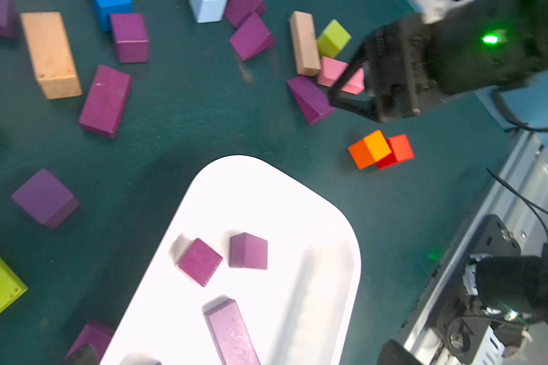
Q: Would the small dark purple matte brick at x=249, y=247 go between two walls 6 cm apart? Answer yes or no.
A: Yes.
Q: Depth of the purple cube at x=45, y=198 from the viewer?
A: 20.9 cm.
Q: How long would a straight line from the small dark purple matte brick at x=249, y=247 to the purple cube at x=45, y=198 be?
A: 16.6 cm.
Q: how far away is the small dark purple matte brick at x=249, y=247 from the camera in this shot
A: 25.6 cm.
